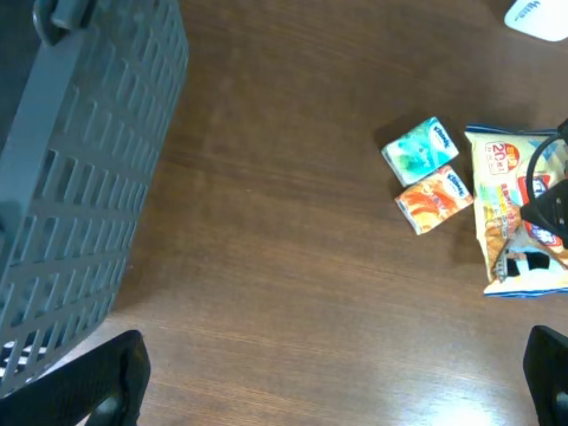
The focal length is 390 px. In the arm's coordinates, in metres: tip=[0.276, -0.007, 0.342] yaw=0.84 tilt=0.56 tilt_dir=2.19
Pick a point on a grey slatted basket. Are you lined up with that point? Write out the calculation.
Grey slatted basket: at (47, 258)
Where the gripper would land: (296, 269)
Error right in the picture ≈ -0.152 m
Error up in the picture ≈ 0.017 m
Picture right, in the arm's axes = (cos(yaw), sin(yaw)) = (cos(0.84), sin(0.84)) = (0.667, 0.745)
Picture up, in the arm's axes = (-sin(yaw), cos(yaw)) = (-0.745, 0.667)
Move = error right × picture right + error up × picture up = -0.152 × (0.667, 0.745) + 0.017 × (-0.745, 0.667) = (-0.114, -0.102) m
New position = tip + move = (0.276, -0.007) + (-0.114, -0.102) = (0.162, -0.109) m
Distance to move = √((-0.114)² + (-0.102)²) = 0.153 m
Lined up (within 0.02 m)? 0.153 ≥ 0.02, so no
